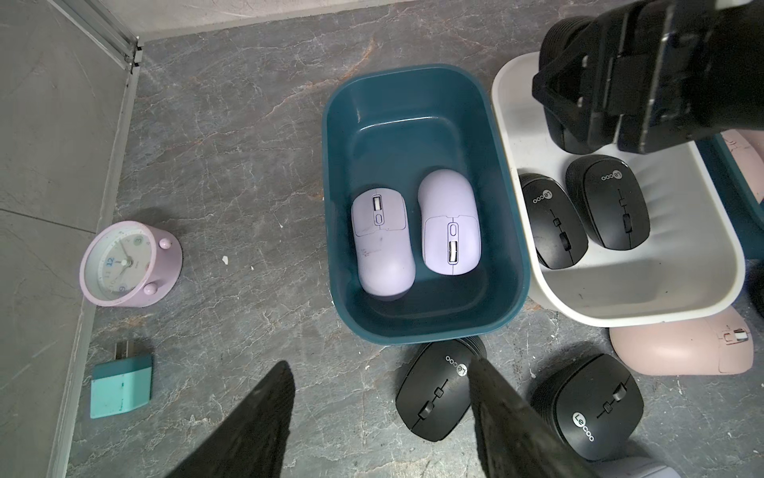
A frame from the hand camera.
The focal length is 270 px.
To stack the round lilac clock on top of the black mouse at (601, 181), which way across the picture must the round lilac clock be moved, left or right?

right

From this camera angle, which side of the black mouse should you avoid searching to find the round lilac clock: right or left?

right

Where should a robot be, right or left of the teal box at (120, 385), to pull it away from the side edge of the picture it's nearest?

right

